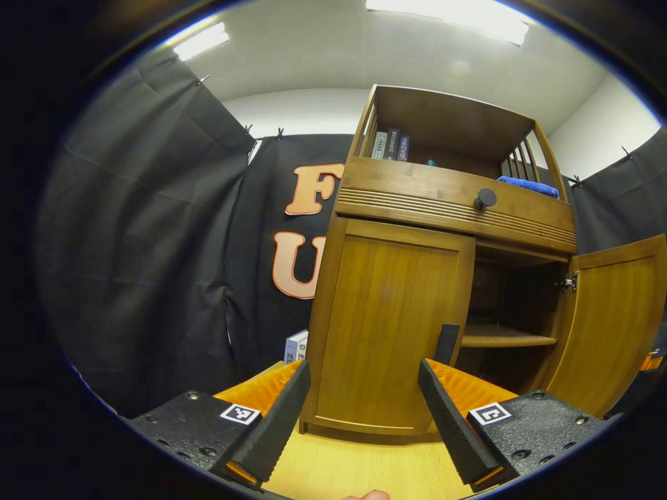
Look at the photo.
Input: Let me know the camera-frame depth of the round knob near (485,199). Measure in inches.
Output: 11.7in.
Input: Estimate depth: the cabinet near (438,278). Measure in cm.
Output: 32.9cm.
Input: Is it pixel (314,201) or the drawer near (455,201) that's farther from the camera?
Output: Pixel (314,201).
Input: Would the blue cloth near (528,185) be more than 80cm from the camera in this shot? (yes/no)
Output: No.
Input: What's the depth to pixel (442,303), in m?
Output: 0.324m.
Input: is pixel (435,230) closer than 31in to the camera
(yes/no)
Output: Yes.
